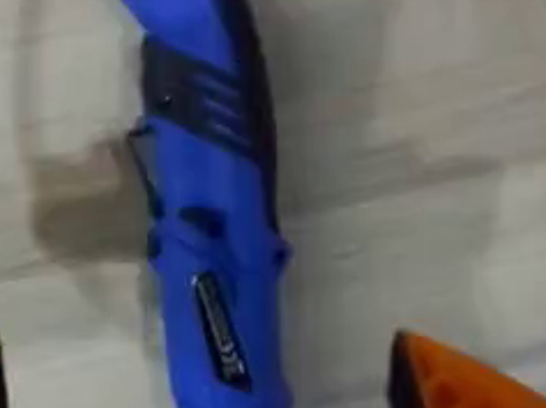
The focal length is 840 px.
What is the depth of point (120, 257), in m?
0.352
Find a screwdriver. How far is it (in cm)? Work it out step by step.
Location: (208, 259)
Edge pixels: (147, 249), (280, 235)
Span in the image = √((280 − 147)² + (249 − 235)²) = 134 px
True span ≈ 5.0 cm
Distance = focal length × true span / span in the image = 840 × 5.0 / 134 = 31.3 cm
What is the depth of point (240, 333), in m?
0.319
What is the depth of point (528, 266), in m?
0.357
